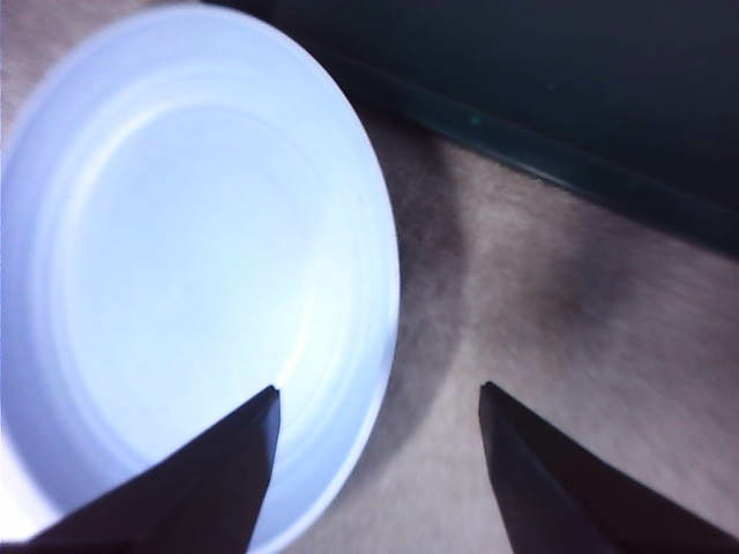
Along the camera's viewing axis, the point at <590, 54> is 0.149 metres out.
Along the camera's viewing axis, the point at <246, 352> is 0.195 metres out.
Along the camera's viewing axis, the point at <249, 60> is 0.183 metres out.
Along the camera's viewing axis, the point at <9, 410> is 0.206 metres out.
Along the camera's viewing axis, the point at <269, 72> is 0.180 metres out.
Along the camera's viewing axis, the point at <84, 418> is 0.216 metres out.
